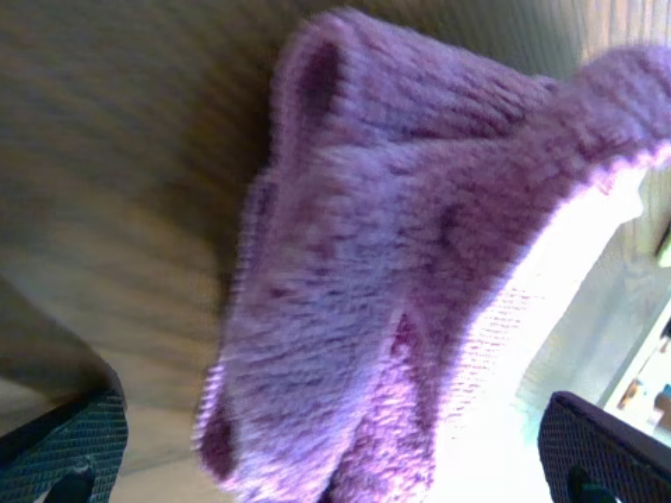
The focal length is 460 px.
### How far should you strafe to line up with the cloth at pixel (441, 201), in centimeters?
2 cm right.

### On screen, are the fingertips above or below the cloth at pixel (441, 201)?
Below.

